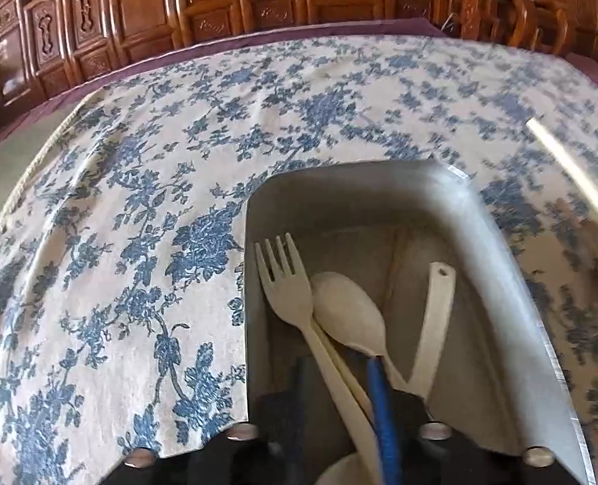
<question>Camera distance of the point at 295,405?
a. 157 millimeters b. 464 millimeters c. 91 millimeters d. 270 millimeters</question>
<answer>c</answer>
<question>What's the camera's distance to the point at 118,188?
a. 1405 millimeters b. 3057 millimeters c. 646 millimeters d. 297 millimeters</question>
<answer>d</answer>
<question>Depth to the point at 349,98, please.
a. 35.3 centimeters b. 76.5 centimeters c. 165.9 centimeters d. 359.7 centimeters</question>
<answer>a</answer>
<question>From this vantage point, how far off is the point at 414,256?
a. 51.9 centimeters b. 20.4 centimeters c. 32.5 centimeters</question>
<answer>b</answer>
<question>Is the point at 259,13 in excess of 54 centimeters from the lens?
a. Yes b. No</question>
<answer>a</answer>
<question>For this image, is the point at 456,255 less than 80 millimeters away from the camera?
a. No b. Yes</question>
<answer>a</answer>
